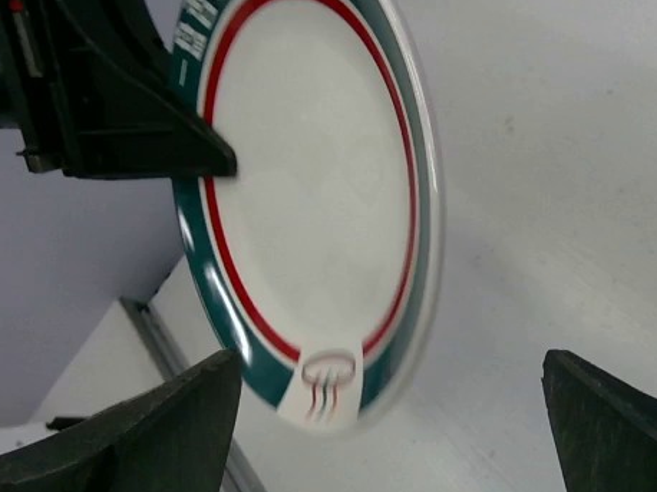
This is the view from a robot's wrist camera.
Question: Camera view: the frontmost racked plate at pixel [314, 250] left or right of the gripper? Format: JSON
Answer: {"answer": "left"}

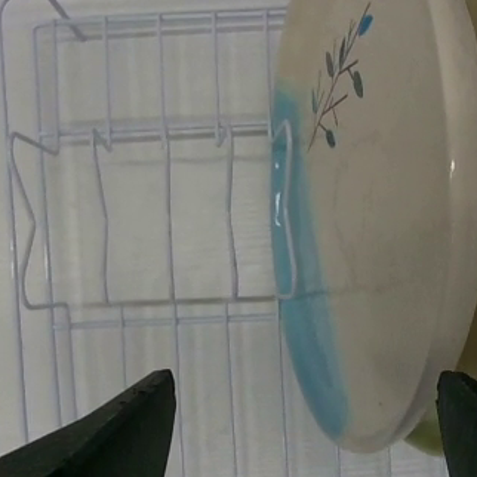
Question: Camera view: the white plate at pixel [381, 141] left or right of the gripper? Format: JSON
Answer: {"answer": "right"}

